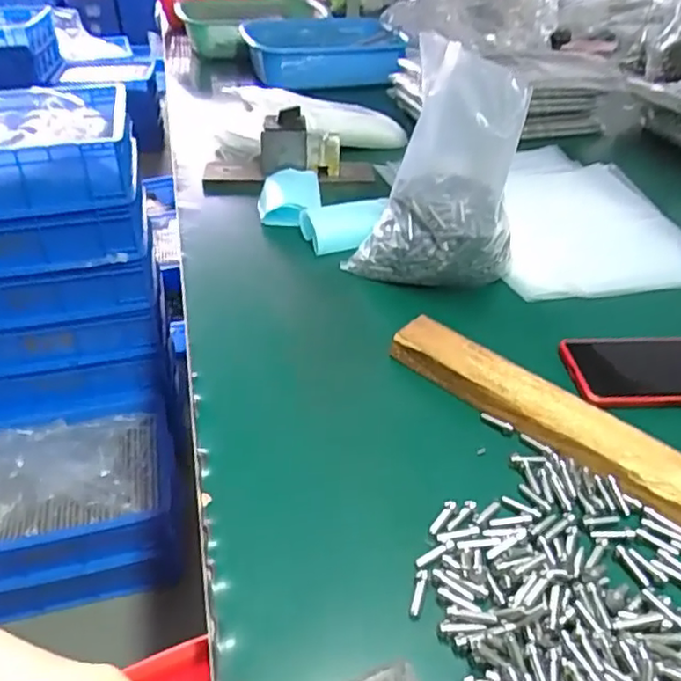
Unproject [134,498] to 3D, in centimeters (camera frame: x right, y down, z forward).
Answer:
(-34.8, 26.6, 106.6)

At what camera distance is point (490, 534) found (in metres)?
0.386

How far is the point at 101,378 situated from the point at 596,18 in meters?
1.289

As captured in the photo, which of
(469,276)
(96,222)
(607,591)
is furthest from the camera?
(96,222)

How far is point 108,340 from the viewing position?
117.0cm

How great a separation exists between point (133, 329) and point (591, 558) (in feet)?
3.193

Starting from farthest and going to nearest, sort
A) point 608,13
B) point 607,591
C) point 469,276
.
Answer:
point 608,13
point 469,276
point 607,591

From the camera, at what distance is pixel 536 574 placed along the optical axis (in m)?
0.354

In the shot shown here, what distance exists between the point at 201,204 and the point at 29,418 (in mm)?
692

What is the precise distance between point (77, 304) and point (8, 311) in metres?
0.110

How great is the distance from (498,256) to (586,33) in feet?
3.405

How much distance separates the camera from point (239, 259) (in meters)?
0.659

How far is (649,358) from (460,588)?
293 mm

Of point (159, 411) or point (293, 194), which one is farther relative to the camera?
point (159, 411)

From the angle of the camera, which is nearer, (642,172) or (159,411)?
(642,172)

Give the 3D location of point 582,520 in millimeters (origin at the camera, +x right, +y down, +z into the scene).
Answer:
(151, 112, 394)

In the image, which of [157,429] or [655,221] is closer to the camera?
[655,221]

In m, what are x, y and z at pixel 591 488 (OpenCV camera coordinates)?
(0.164, 0.097, 0.413)

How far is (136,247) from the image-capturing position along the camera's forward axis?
3.536 feet

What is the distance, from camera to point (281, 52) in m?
1.027

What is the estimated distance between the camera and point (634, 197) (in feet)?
2.417

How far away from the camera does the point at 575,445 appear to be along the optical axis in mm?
428

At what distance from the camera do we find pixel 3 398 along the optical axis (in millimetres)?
1168
